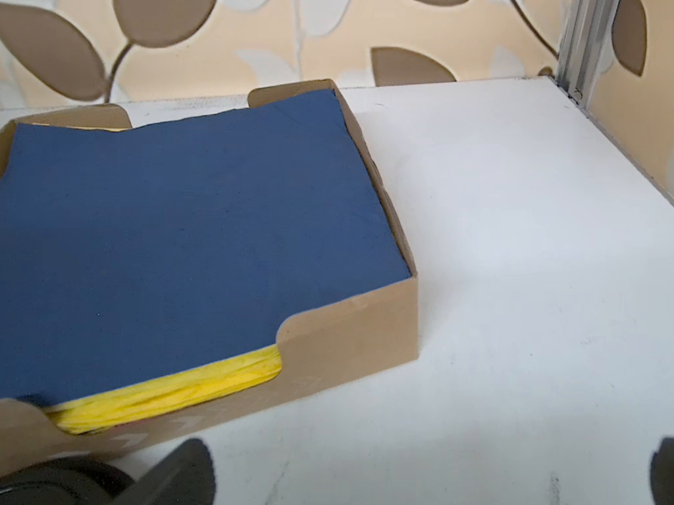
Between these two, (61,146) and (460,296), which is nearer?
(460,296)

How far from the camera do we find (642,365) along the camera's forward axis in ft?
0.684

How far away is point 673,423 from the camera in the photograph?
187 mm

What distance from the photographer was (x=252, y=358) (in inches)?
7.68

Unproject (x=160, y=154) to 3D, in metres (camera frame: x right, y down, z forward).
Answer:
(-0.104, -0.058, 0.297)

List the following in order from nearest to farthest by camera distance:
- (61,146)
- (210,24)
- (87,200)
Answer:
(87,200), (61,146), (210,24)

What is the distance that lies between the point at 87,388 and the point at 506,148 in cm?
33.0

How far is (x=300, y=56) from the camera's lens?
47.7cm

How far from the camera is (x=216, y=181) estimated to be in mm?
271

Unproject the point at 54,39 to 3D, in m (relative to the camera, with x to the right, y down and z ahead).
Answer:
(-0.255, -0.187, 0.460)

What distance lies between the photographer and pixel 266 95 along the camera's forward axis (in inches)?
13.17

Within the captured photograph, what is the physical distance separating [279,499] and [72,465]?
0.078 meters

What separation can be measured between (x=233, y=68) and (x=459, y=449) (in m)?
0.417

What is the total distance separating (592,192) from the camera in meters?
0.316

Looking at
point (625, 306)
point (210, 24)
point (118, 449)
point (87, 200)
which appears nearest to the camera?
point (118, 449)

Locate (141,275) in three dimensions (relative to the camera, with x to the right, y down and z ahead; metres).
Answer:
(-0.086, 0.009, 0.227)

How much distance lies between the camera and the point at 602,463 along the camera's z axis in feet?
0.596

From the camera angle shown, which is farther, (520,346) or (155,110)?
(155,110)

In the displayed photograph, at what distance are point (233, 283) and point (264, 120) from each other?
0.454 feet

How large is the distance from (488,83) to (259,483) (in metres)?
0.428

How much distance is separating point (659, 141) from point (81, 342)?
0.432 metres

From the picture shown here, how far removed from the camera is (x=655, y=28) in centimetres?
33.0

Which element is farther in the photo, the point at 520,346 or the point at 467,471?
the point at 520,346
